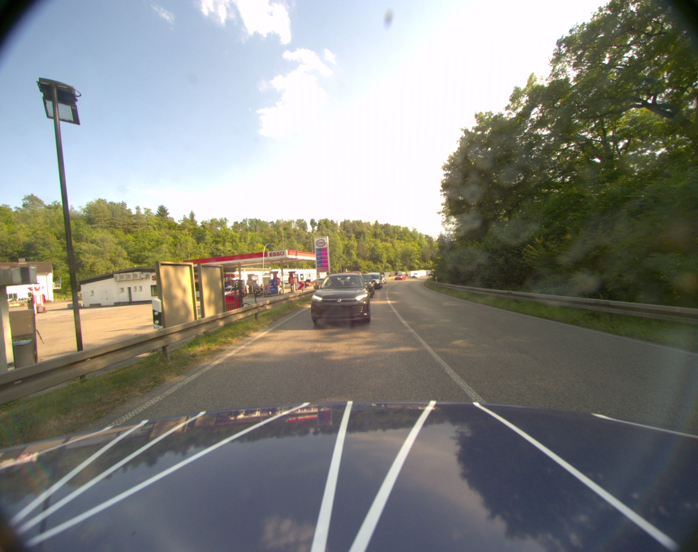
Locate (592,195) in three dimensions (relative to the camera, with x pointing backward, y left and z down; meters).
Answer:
(-15.73, -15.54, -5.37)

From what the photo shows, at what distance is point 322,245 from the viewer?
30.9 metres

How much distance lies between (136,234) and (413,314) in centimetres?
9772

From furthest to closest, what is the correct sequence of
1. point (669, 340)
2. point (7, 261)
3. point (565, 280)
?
point (7, 261) → point (565, 280) → point (669, 340)

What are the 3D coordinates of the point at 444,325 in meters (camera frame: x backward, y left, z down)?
(-7.67, -2.93, 1.47)

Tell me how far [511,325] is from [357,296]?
4.85 metres

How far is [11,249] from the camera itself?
62.4 m

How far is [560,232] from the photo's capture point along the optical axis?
1513 cm

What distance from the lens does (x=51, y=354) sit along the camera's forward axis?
8335 millimetres

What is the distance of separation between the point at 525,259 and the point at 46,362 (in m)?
19.3

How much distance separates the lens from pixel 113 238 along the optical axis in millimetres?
64570

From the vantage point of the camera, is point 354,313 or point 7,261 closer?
point 354,313

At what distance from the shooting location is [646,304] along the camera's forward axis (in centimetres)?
748

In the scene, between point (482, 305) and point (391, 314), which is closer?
point (391, 314)

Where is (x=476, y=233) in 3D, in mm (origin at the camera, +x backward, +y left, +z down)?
(-26165, -13461, -4771)

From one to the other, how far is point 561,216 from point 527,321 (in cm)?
1267

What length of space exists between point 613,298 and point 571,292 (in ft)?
4.71

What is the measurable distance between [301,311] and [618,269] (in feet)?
39.9

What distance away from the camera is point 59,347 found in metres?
9.56

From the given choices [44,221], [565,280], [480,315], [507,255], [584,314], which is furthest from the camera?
[44,221]

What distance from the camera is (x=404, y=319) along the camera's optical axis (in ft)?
28.8

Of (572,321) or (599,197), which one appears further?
(599,197)

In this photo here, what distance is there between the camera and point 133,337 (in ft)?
34.0
